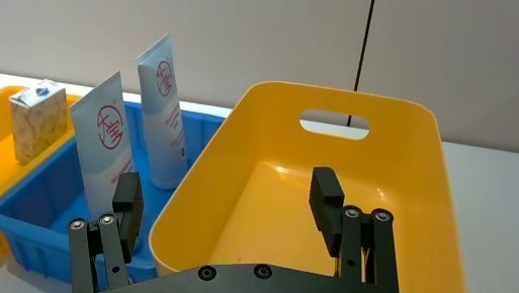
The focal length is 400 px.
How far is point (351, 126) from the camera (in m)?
0.593
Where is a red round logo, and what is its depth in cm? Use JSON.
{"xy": [110, 126], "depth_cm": 33.0}
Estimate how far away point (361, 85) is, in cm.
54.9
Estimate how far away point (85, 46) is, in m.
0.677
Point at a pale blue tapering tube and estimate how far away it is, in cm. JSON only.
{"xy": [161, 107], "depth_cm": 40.9}
